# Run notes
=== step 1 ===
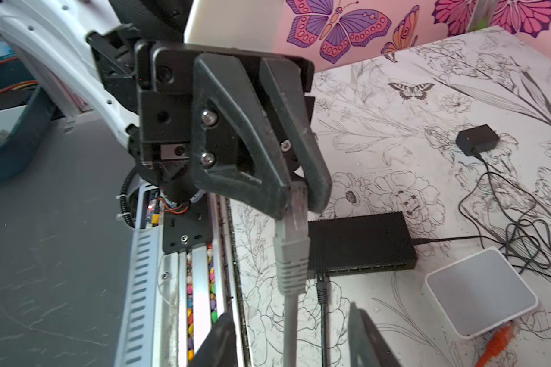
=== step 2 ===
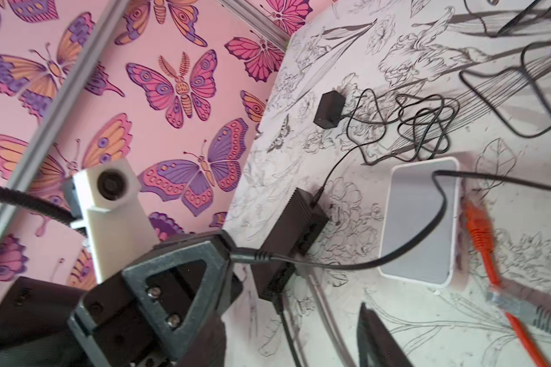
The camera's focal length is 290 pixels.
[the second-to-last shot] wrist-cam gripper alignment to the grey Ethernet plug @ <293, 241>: right by 0.2 centimeters, then up by 1.2 centimeters
